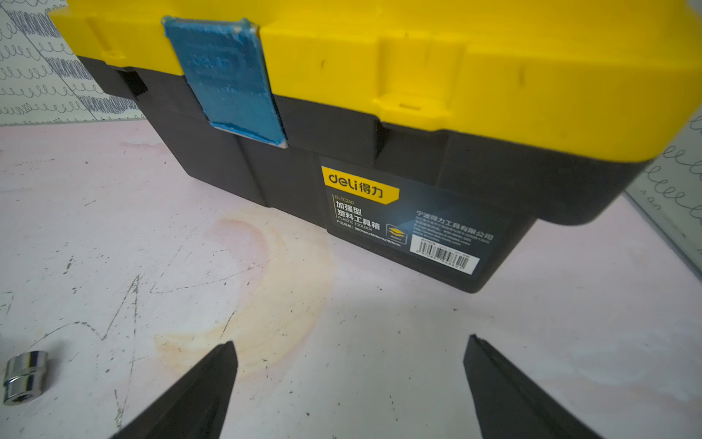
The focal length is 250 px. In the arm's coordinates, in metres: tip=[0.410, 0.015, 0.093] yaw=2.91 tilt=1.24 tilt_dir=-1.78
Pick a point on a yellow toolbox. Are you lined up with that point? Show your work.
Yellow toolbox: at (341, 152)
Spot straight below the gripper: (356, 399)
Offset right in the image ≈ -0.002 m
Offset up in the image ≈ 0.080 m
Image right, in the arm's axes = (cos(yaw), sin(yaw)) = (cos(2.91), sin(2.91)) = (-0.973, 0.230)
Image up, in the arm's axes = (-sin(yaw), cos(yaw)) = (-0.230, -0.973)
Move = offset right × image right + offset up × image up = -0.002 × (-0.973, 0.230) + 0.080 × (-0.230, -0.973) = (-0.016, -0.078) m
Goal = tip + move = (0.410, 0.015) + (-0.016, -0.078) = (0.394, -0.063) m
Length of the move = √((-0.016)² + (-0.078)²) = 0.080 m
Lined up (within 0.02 m)? 0.080 ≥ 0.02, so no
